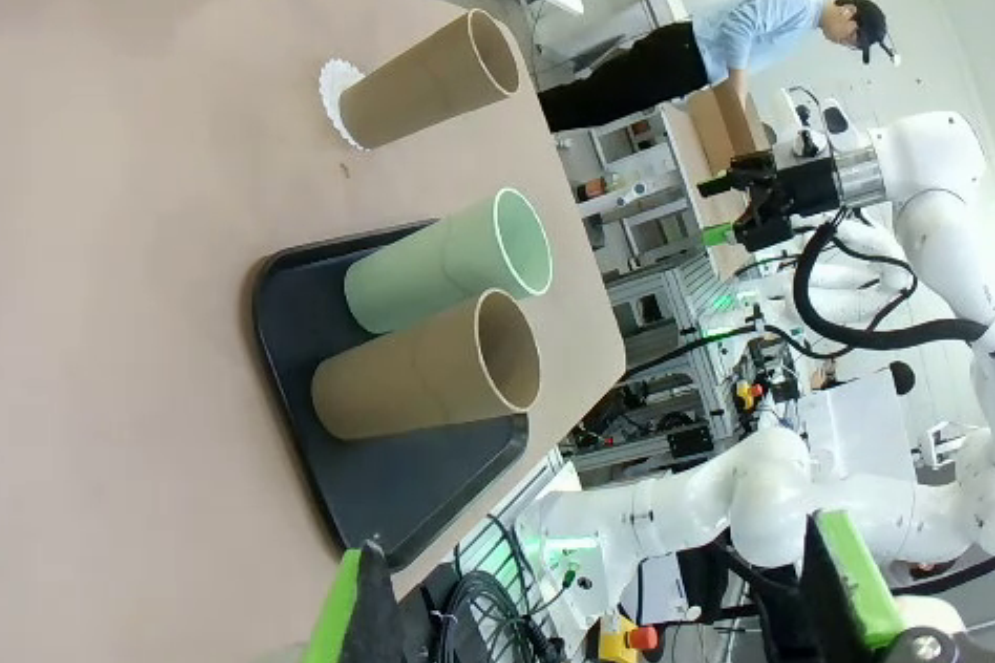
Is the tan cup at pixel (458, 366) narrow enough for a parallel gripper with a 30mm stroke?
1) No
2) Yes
1) No
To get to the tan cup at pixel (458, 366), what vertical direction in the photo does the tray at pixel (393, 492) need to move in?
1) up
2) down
1) up
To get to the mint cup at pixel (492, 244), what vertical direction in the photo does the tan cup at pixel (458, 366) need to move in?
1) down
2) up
2) up
